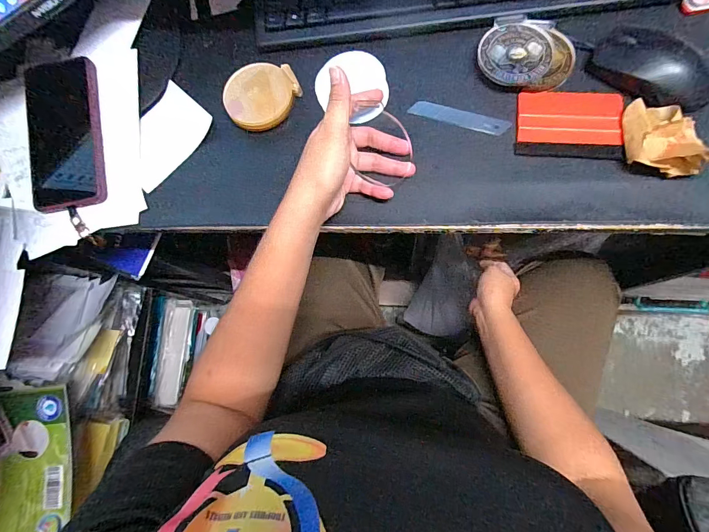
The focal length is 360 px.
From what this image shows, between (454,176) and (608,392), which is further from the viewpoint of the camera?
(608,392)

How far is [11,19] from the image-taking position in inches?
13.64

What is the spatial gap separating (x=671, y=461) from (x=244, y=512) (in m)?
0.726

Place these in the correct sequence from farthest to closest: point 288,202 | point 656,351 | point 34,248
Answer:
point 656,351, point 34,248, point 288,202

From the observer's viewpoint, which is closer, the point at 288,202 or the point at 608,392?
the point at 288,202

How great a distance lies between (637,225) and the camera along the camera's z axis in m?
0.339

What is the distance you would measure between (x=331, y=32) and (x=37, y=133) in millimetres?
350

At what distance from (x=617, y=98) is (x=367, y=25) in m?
0.273

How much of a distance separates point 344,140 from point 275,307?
16.2 cm

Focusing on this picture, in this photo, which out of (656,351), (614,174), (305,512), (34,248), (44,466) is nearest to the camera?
(305,512)

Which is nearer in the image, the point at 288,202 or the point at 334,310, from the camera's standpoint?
the point at 288,202

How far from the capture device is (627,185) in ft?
1.131

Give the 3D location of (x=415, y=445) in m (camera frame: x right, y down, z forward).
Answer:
(0.054, 0.157, 0.316)

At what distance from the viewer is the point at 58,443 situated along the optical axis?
515 millimetres

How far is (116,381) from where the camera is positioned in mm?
658

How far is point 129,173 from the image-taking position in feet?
1.314

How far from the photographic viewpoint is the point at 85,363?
578 mm

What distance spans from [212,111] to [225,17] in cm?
14.4

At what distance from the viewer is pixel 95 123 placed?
16.00 inches

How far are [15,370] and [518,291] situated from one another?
0.731 meters

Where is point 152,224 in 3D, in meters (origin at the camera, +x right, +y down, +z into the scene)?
(-0.224, -0.045, 0.398)

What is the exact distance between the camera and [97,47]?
1.360 ft

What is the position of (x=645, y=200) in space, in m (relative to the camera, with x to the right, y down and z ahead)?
(0.276, -0.062, 0.340)
